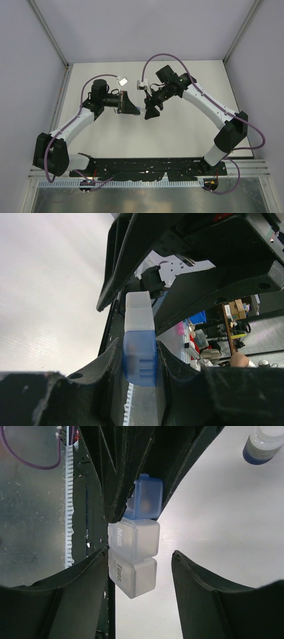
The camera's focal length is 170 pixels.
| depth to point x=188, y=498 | 34.6 centimetres. |
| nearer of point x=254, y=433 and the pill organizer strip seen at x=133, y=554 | The pill organizer strip seen at x=133, y=554. |
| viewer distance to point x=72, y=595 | 7.4 centimetres. |
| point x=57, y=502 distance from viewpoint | 46.4 centimetres. |
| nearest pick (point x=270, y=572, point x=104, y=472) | Point x=104, y=472. |
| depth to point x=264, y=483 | 30.0 centimetres. |
